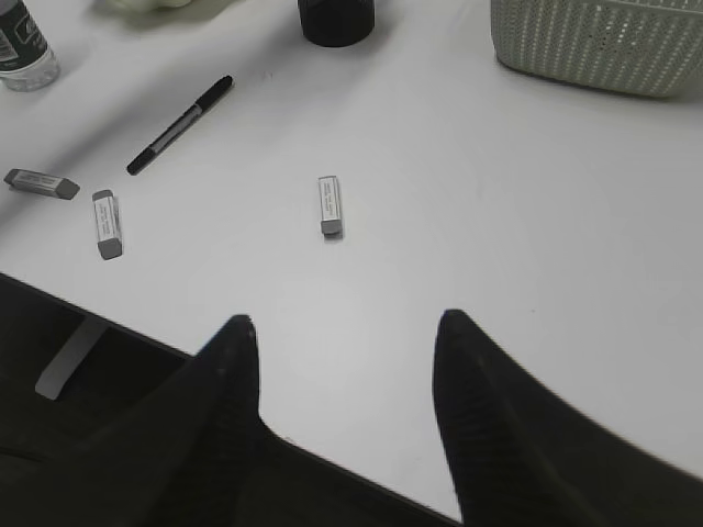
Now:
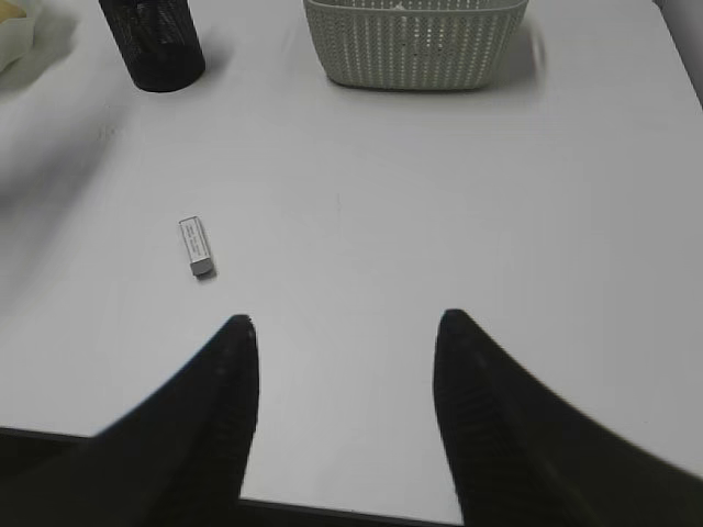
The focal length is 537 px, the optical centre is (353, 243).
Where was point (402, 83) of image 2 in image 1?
[578, 78]
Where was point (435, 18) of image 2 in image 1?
[636, 12]
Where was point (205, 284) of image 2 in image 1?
[331, 245]
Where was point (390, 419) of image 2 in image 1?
hidden
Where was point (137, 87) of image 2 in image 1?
[305, 36]
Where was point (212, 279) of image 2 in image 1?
[338, 240]
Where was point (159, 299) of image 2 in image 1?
[286, 248]
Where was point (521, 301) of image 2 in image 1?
[661, 344]
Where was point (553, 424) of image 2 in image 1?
on the gripper
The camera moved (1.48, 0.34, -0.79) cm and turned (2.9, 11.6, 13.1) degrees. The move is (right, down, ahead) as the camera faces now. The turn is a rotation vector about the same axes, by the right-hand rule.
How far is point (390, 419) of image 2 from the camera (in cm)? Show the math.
In image 1: hidden, so can't triangulate
Depth: about 31.9 cm
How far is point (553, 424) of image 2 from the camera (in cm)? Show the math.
In image 1: it moves with the camera, so can't triangulate
Depth: about 7.7 cm
